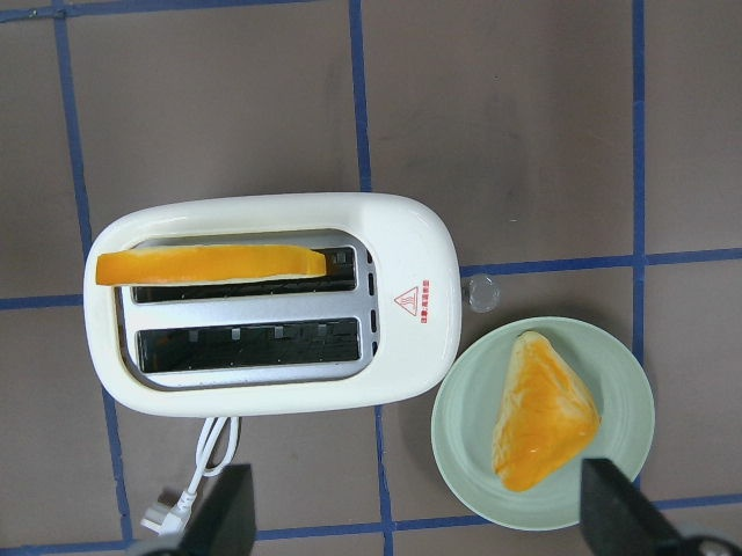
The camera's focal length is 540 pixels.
Q: I'd like to know the width of the white rounded two-slot plastic toaster. Measure in cm. A rough figure will do.
A: 13 cm.
Q: What would the white rounded two-slot plastic toaster measure tip to tip? Measure in cm. A rough figure will do.
A: 22 cm.
Q: Given the pale green round plate and the white rounded two-slot plastic toaster, return the one farther from the camera.
A: The pale green round plate.
